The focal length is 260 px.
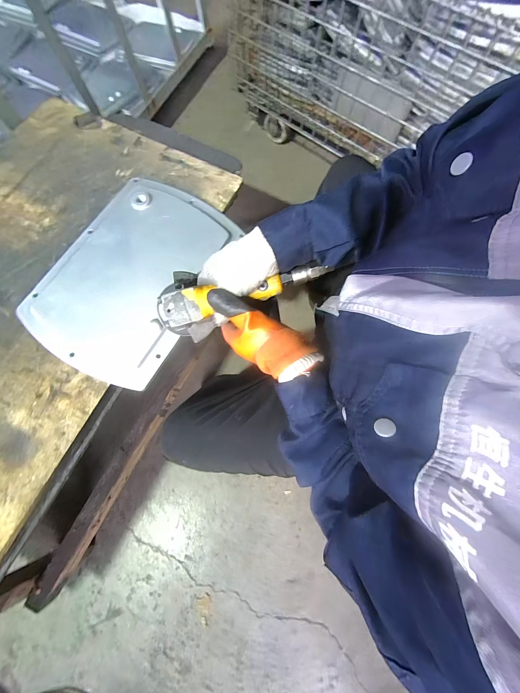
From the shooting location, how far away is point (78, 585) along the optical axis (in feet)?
2.376

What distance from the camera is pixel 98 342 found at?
17.18 inches

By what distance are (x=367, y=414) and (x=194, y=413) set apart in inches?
10.68

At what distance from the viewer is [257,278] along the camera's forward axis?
305 millimetres

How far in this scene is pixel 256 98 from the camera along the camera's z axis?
945 mm

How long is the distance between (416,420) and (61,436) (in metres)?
0.488

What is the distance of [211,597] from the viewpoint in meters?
0.732

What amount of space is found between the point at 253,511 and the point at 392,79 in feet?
4.171

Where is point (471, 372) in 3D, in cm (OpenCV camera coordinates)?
(12.5, 1.5, 14.9)

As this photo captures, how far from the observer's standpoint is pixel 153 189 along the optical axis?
493 mm

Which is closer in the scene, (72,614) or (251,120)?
(72,614)

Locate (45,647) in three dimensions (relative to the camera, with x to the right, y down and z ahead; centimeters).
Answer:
(-54.6, 76.8, 68.2)

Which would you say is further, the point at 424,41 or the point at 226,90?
the point at 226,90

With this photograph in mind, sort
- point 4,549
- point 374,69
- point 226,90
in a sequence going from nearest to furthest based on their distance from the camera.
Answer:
point 4,549 → point 374,69 → point 226,90

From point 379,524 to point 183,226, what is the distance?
515 mm

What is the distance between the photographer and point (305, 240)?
292 millimetres

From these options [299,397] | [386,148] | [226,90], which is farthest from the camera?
[226,90]

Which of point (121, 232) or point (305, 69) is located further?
point (305, 69)

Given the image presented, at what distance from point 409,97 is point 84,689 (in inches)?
68.77

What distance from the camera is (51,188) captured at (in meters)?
0.519

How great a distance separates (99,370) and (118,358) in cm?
3.5

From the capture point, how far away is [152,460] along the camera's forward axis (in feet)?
2.613

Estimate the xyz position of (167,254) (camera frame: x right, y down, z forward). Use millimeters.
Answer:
(-170, -172, 474)
